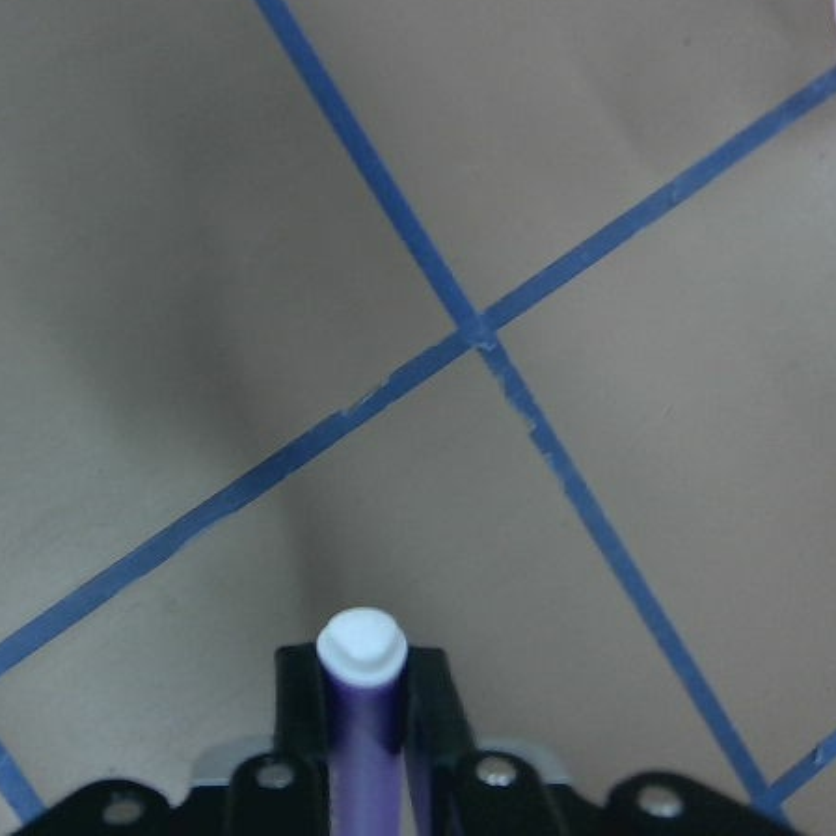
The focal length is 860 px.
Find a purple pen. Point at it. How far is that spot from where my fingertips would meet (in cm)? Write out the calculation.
Where the fingertips would meet: at (360, 702), depth ~ 16.0 cm
Purple pen: at (360, 645), depth ~ 14.8 cm
Forward = object depth - fingertip depth = 14.8 - 16.0 = -1.2 cm
Right of the fingertips ~ -0.1 cm
Down from the fingertips ~ -1.4 cm
Total distance = sqrt(forward**2 + right**2 + down**2) = sqrt((-1.2)**2 + (-0.1)**2 + (-1.4)**2) = 1.8 cm
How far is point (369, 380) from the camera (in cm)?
34.0
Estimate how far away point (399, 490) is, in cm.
34.2
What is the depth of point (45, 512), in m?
0.319
